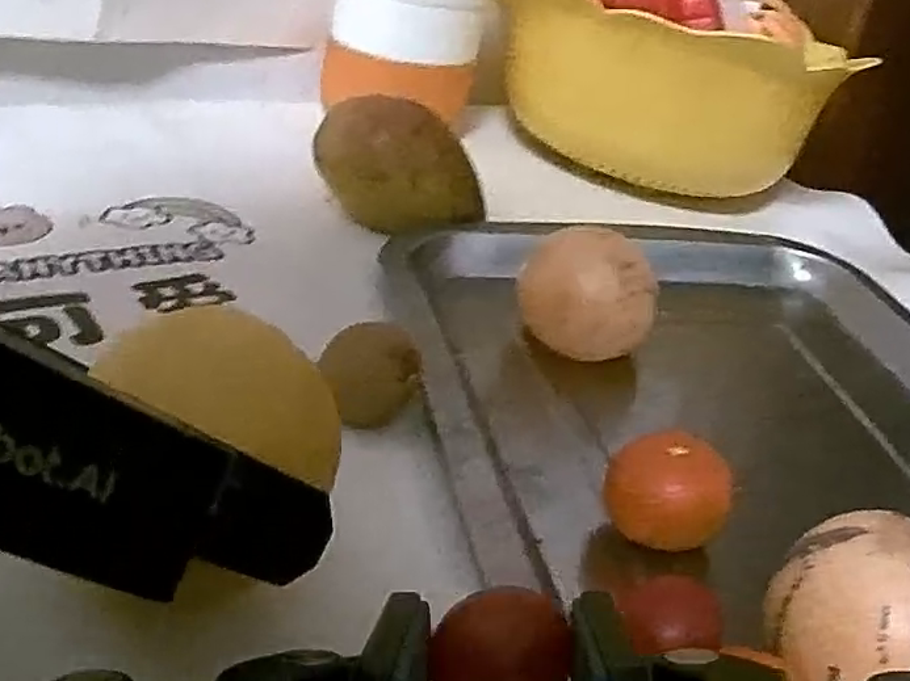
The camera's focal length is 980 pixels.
Which border of the image, right or left, is nearer to the yellow bowl at (667, 108)?

Right

Which way should the camera turn, right or left, for the yellow bowl at (667, 108) to still be visible after whatever is at the centre of the current view has left the frame?

Right

